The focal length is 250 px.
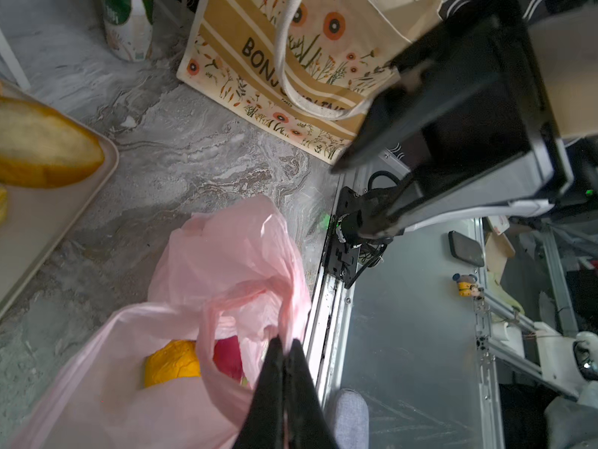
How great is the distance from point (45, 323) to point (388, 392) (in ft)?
1.787

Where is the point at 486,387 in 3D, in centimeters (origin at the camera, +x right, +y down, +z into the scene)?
(46.0, 37.2, 66.2)

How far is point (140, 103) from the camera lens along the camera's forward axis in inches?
15.50

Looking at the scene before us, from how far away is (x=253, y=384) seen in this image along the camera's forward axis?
16.9cm

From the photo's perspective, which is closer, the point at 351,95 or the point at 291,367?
the point at 291,367

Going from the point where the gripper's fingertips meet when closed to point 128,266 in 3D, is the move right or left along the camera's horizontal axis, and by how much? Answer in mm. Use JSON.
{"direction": "left", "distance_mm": 227}

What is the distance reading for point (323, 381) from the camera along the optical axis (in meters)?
0.439

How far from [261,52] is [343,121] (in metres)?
0.181

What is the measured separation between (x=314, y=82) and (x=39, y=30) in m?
0.418

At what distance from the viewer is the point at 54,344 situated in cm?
27.9

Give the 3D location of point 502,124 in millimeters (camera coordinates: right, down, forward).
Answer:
(96, -44, 120)

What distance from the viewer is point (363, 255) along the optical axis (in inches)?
21.51

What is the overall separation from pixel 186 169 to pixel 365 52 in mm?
313

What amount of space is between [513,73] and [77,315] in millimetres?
435

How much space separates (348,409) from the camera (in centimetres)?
41.5

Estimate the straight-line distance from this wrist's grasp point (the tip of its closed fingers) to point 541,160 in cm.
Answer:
13.8

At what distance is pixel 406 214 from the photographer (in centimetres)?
12.0

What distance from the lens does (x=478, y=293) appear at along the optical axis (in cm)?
71.3

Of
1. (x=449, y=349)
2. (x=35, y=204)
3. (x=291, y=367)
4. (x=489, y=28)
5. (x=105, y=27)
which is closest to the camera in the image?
(x=291, y=367)

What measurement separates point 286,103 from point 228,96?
12.9cm

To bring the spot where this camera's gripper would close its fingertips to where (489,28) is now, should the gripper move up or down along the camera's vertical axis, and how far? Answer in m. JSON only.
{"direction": "up", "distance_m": 0.121}

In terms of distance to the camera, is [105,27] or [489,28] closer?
[489,28]

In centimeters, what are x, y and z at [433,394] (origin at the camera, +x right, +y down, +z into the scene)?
(28.2, 33.2, 56.2)

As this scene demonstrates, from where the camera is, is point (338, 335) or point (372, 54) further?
point (338, 335)

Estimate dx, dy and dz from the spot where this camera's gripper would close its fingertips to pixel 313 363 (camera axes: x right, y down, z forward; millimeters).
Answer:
(29, 173, 343)

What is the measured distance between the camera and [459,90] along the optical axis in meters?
0.108

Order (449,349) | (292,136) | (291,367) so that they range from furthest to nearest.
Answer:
(449,349) → (292,136) → (291,367)
